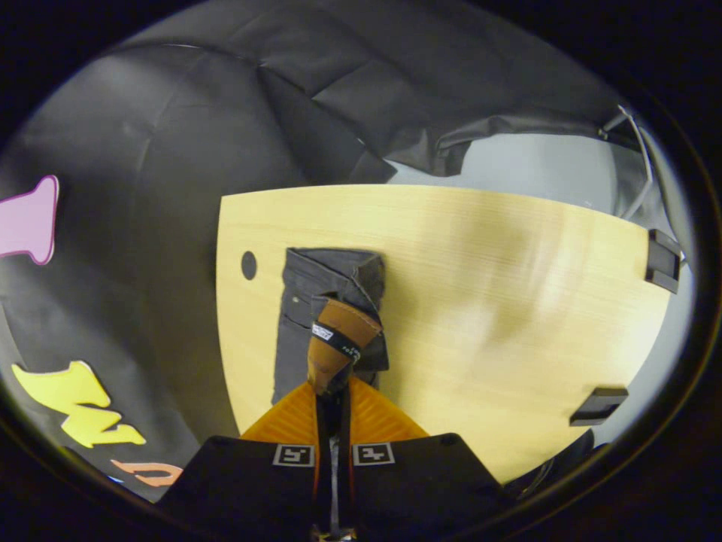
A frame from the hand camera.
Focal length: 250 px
### Taking 2 in as the threshold, is the point at [286, 426] beyond it from the camera?
yes

### How far into the scene is the point at [177, 134], counting from the camera?
12 in.

### Estimate the camera's range to the point at [438, 279].
It's roughly 11 in from the lens.

### I need to know which is nearer the camera, the point at [279, 109] or the point at [227, 417].
It looks like the point at [279, 109] is nearer.

### What's the camera's distance to the point at [430, 297]?
Its depth is about 11 in.

### From the camera's point of view, is the point at [524, 266] more than 5 in away?
yes

